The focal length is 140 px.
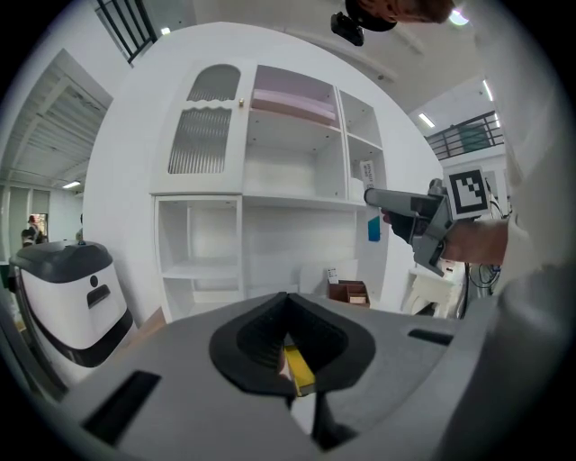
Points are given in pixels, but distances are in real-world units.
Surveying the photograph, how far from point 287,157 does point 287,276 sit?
0.667 metres

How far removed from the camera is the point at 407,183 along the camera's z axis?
0.948 metres

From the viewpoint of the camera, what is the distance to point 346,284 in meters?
0.625

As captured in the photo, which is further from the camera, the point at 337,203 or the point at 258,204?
the point at 258,204

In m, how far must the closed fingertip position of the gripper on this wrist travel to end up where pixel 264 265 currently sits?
0.632

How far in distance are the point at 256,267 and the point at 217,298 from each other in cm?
25.9

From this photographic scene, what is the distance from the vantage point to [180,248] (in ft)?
1.537

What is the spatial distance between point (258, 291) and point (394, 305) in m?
1.271

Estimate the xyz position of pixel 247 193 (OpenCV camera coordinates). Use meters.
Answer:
(-0.122, -0.108, 0.403)

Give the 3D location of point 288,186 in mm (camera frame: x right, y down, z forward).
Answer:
(6, -218, 699)

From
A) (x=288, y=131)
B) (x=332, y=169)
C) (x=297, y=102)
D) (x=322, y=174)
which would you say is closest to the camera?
(x=297, y=102)

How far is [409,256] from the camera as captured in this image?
0.989 m

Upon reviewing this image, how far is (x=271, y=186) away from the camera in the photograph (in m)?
0.676

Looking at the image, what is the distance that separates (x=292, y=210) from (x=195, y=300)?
0.692 metres

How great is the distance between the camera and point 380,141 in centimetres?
59.5

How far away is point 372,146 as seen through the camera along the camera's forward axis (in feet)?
1.854

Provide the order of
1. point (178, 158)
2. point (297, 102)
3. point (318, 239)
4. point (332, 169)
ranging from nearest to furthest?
point (178, 158), point (297, 102), point (332, 169), point (318, 239)

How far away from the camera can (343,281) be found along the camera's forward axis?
671mm

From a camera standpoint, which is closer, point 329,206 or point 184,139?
point 184,139

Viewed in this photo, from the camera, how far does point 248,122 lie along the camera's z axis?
1.476ft

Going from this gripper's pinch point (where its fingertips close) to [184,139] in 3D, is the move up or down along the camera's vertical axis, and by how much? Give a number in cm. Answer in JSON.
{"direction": "up", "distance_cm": 33.7}

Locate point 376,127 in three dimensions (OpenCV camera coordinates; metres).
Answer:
(0.520, -0.587, 0.598)

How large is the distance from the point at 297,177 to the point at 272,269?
1.707ft

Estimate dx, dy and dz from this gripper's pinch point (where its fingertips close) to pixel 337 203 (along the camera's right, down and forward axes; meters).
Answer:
(0.189, -0.151, 0.396)

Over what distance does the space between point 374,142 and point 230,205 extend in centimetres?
84.0

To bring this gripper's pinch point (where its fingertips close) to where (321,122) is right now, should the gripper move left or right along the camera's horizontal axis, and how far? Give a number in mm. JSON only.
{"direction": "right", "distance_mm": 133}

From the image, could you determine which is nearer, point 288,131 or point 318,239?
point 288,131
